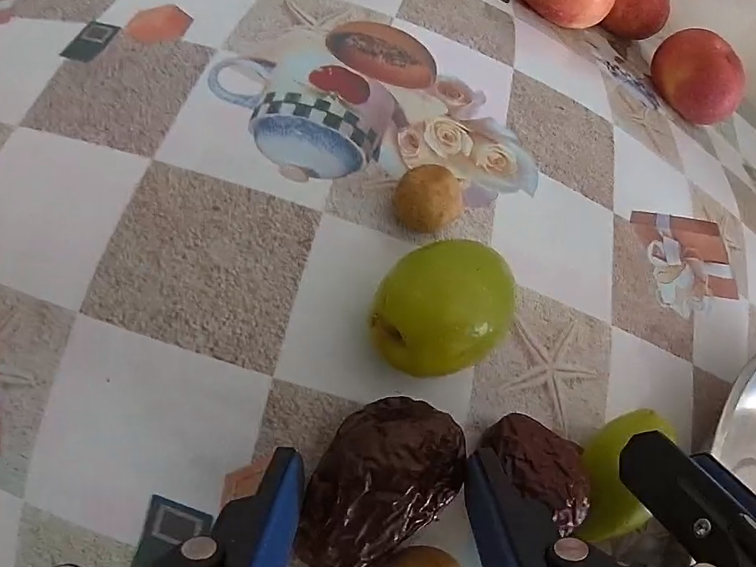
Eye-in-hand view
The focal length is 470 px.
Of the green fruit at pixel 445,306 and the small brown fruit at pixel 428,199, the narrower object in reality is the small brown fruit.
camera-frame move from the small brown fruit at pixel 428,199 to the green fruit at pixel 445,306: 0.001 m to the right, 0.037 m down and 0.027 m back
